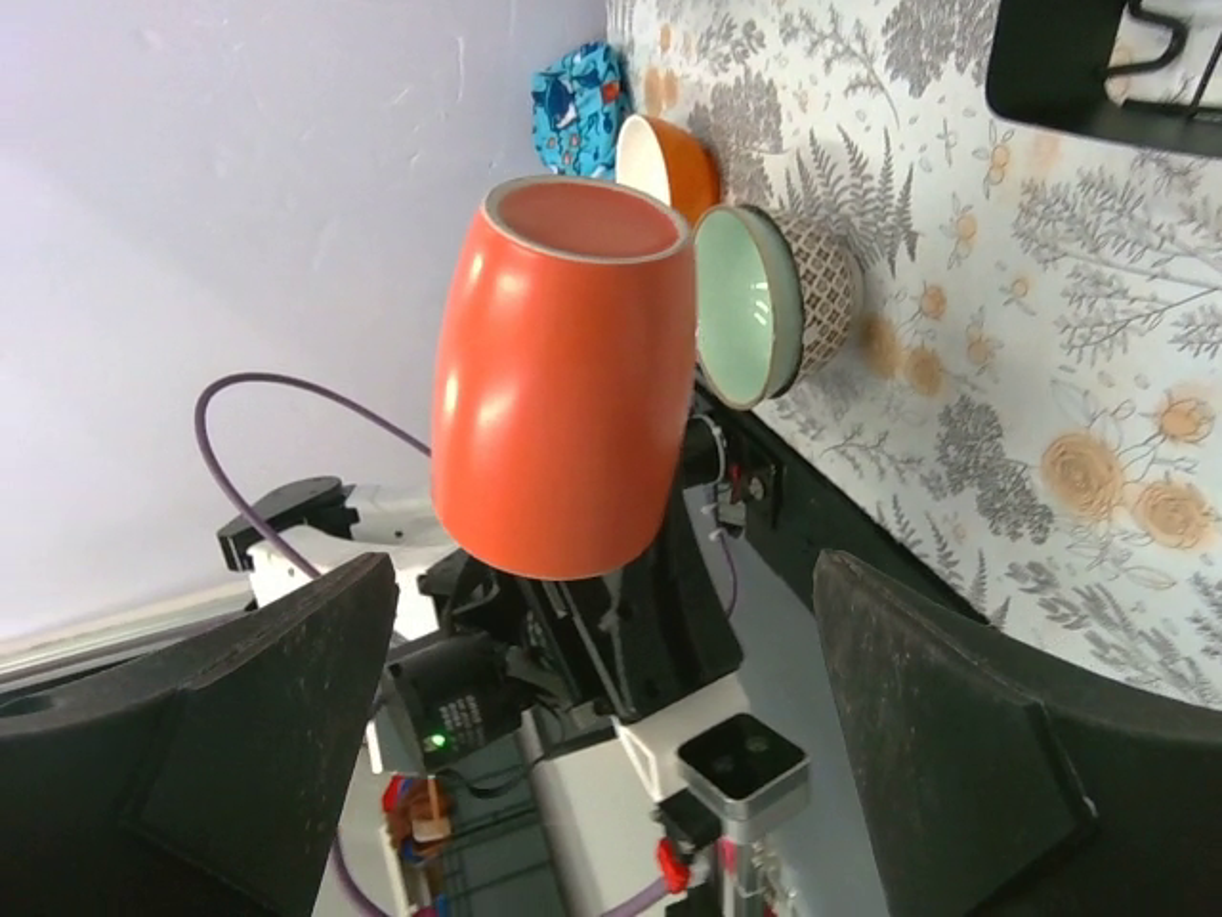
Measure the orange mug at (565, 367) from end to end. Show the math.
Actual size ≈ 11.9 cm
Edge pixels: (535, 578), (592, 181)
Apparent size = √((592 - 535)² + (578 - 181)²) = 401 px
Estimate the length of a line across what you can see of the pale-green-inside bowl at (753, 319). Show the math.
Actual size ≈ 11.3 cm
Edge pixels: (747, 208), (751, 405)
Apparent size = √((751 - 747)² + (405 - 208)²) = 197 px
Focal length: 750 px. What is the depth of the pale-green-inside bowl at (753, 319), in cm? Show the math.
Distance = focal length × actual size / apparent size = 750 × 11.3 / 197 = 43.0 cm
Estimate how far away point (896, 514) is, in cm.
46.7
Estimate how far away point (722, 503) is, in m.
0.716
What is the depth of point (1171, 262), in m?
0.269
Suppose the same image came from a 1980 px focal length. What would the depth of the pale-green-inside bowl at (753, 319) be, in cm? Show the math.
Distance = focal length × actual size / apparent size = 1980 × 11.3 / 197 = 113.6 cm
